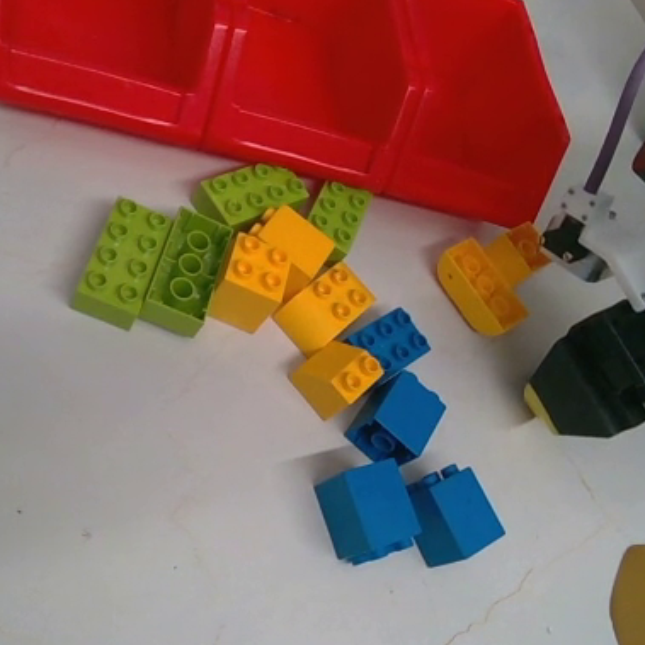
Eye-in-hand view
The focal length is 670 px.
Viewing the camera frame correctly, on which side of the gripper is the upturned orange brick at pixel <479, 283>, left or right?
right

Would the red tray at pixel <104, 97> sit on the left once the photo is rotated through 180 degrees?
no

